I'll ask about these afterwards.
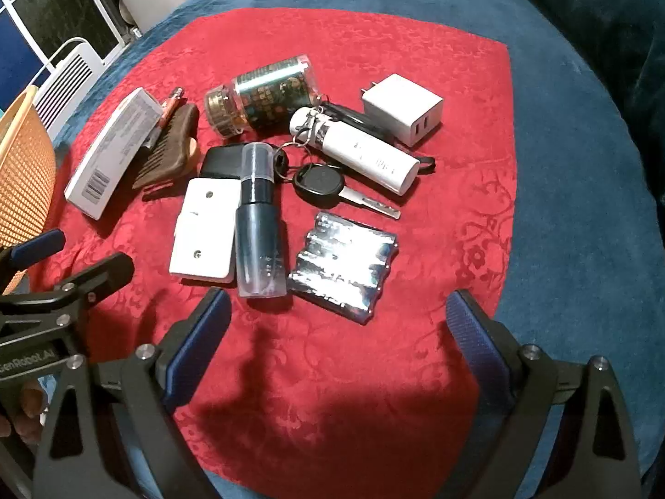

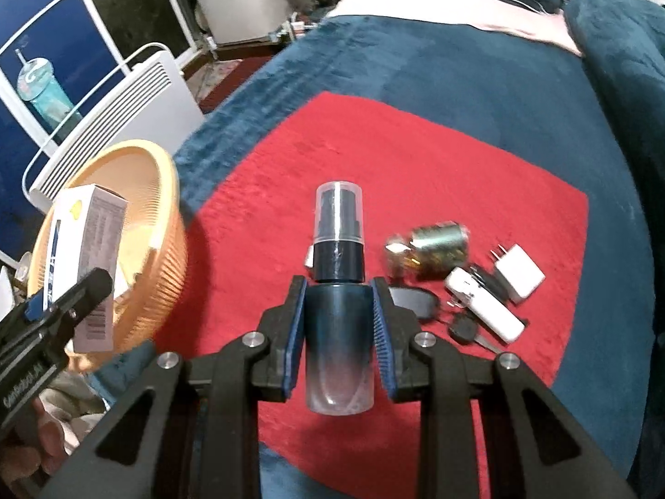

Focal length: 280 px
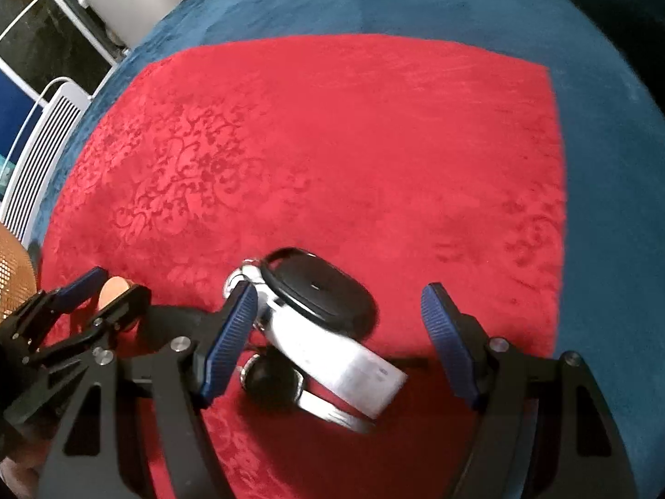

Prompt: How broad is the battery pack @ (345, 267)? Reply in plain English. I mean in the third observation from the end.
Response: It measures about 0.047 m.

